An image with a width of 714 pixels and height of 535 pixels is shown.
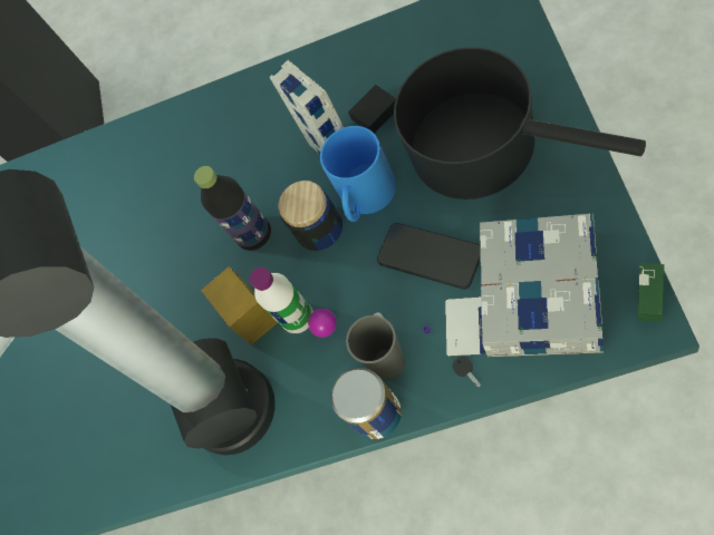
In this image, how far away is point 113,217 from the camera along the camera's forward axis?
4.809ft

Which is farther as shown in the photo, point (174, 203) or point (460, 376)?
point (174, 203)

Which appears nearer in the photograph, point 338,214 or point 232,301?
point 232,301

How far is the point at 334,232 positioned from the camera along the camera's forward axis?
4.283ft

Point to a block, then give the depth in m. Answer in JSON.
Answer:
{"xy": [373, 109], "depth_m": 1.380}

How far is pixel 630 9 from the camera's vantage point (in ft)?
6.878

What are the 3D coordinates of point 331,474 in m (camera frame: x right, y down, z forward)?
(-0.055, 0.448, 1.829)

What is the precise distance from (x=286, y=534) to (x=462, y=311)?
82.3cm

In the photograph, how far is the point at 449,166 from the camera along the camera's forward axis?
1.211 meters

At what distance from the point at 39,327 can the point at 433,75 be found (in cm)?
76.3

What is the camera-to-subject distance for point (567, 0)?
7.071 feet

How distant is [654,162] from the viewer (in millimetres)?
1923

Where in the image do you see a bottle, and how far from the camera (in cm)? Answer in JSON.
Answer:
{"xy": [232, 208], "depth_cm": 124.8}

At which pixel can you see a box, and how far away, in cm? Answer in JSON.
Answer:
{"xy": [540, 287], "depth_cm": 115.0}

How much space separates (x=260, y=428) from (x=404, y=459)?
662 millimetres

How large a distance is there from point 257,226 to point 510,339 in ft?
1.436

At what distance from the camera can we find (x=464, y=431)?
1792 millimetres

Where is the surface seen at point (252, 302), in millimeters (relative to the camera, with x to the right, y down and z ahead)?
(-152, 51, 1225)

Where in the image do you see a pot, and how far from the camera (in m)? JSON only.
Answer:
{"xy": [476, 122], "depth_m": 1.347}

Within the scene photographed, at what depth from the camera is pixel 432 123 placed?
136.8 centimetres
